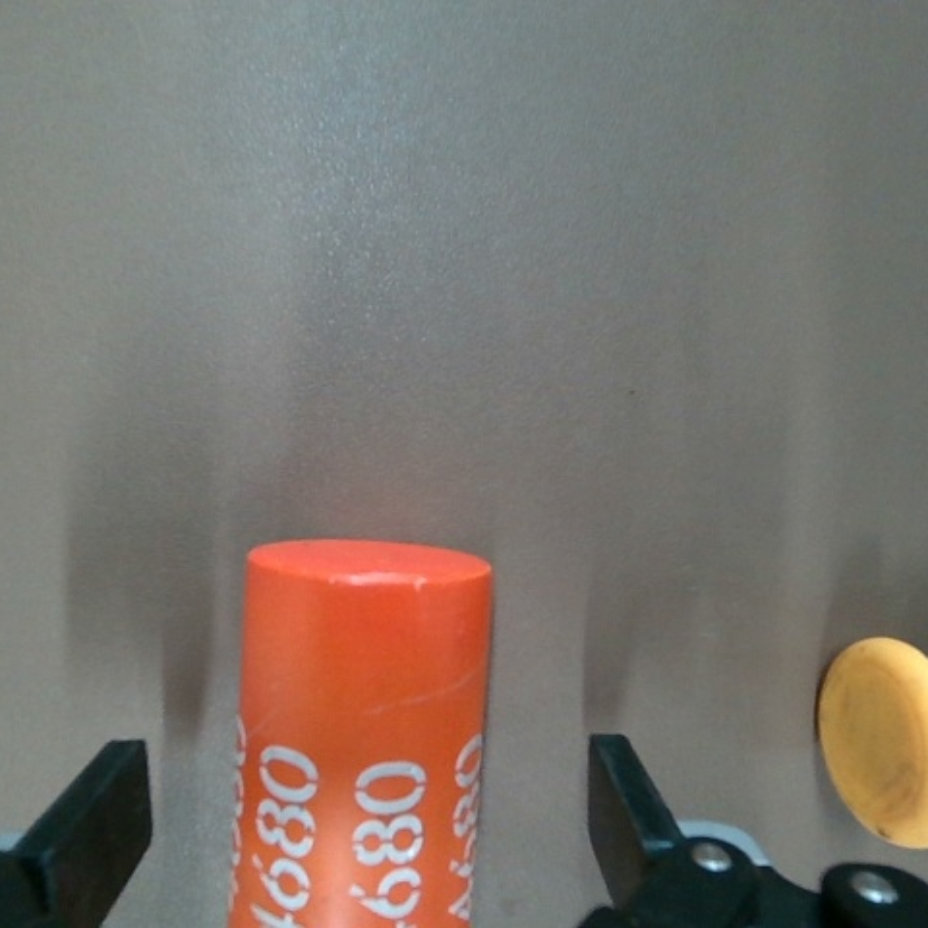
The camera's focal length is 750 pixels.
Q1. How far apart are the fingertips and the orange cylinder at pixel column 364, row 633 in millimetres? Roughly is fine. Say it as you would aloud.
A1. fifty-four millimetres

